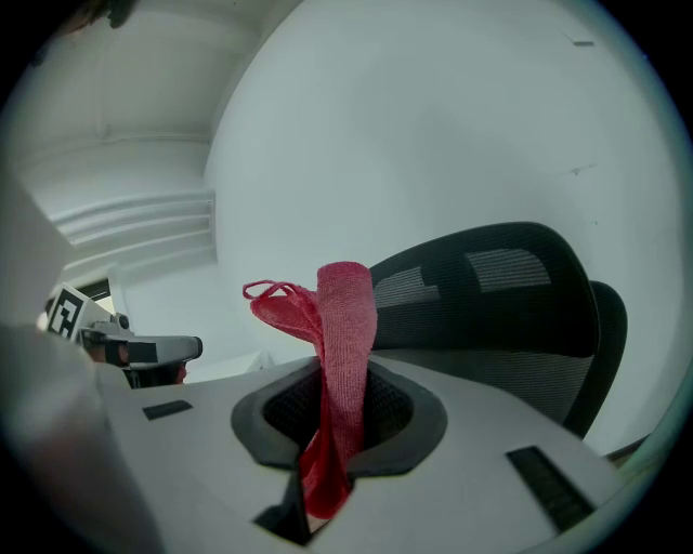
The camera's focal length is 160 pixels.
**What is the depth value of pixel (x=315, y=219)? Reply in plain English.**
Looking through the camera, pixel (x=315, y=219) is about 482 millimeters away.

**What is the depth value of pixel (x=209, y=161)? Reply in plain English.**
Looking through the camera, pixel (x=209, y=161) is about 1087 millimeters away.

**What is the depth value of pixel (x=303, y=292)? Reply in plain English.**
Looking through the camera, pixel (x=303, y=292) is about 112 millimeters away.

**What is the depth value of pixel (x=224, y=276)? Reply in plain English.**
Looking through the camera, pixel (x=224, y=276) is about 1256 millimeters away.

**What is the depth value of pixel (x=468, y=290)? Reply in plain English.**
Looking through the camera, pixel (x=468, y=290) is about 181 millimeters away.

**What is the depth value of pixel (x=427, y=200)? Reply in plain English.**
Looking through the camera, pixel (x=427, y=200) is about 292 millimeters away.

